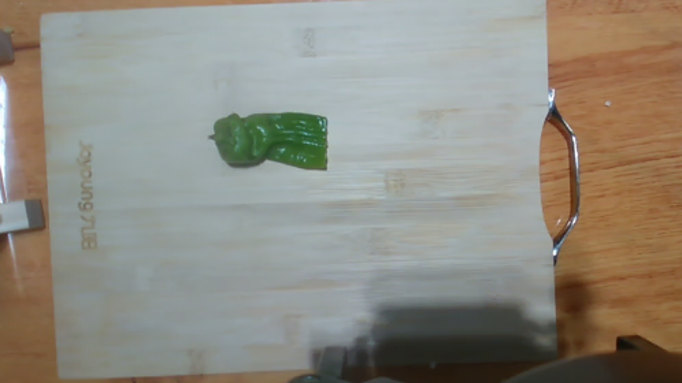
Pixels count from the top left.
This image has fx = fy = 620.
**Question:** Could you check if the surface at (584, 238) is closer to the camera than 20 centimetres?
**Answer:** No.

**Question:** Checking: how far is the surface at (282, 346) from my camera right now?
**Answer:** 41.6 centimetres.

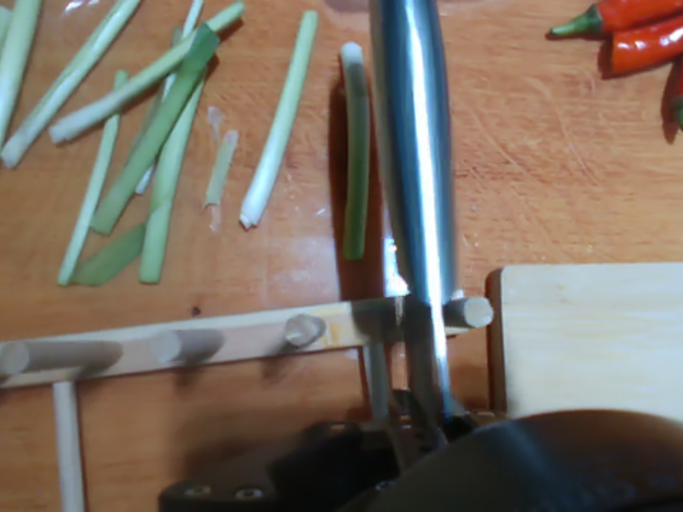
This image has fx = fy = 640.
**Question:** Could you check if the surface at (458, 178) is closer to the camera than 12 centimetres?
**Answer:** No.

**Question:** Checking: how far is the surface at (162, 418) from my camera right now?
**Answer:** 27.8 centimetres.

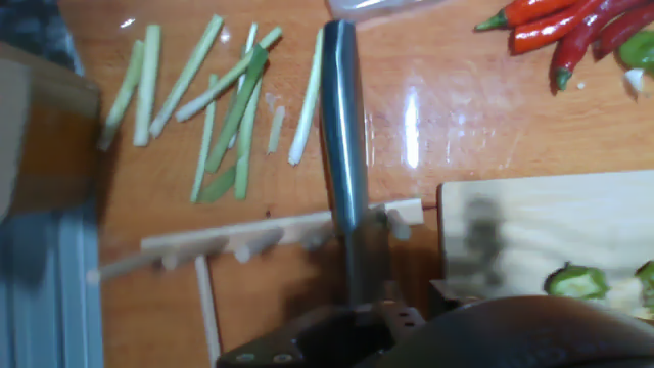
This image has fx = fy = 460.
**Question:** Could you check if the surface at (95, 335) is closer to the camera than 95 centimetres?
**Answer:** Yes.

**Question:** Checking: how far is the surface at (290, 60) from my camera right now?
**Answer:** 41.9 centimetres.

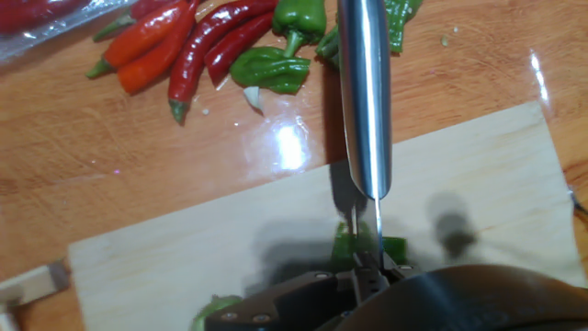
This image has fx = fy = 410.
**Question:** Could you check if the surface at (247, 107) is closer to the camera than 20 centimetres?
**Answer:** No.

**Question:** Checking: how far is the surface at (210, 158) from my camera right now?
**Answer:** 29.7 centimetres.

